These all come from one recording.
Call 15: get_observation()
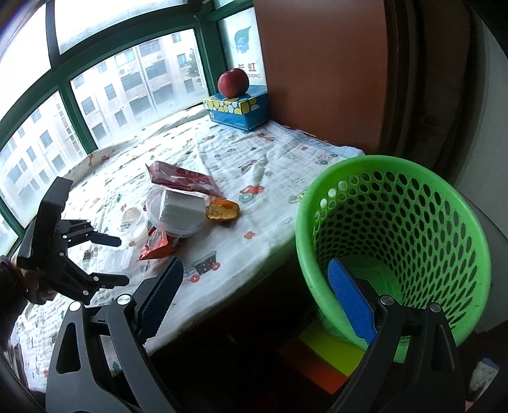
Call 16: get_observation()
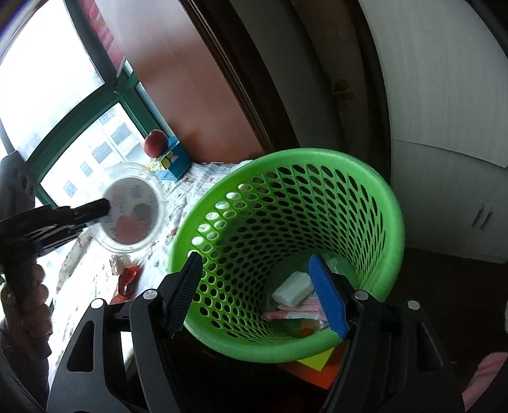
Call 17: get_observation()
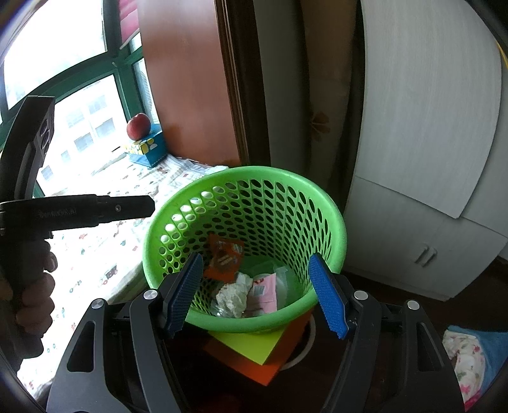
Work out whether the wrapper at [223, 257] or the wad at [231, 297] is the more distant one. wrapper
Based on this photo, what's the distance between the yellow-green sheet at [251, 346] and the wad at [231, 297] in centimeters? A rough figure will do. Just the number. 14
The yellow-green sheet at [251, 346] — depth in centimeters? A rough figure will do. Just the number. 32
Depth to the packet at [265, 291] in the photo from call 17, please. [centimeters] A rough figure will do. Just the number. 32
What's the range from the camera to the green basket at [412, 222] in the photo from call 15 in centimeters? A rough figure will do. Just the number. 26
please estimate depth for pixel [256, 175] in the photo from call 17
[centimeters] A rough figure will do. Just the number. 34
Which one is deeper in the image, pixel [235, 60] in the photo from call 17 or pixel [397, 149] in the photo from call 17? pixel [397, 149] in the photo from call 17
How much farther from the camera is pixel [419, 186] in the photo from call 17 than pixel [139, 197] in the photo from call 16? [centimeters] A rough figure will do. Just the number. 20
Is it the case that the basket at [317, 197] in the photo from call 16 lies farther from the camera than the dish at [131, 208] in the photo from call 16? Yes
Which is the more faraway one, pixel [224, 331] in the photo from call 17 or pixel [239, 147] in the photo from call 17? pixel [239, 147] in the photo from call 17
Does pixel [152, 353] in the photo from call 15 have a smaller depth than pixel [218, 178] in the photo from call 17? Yes
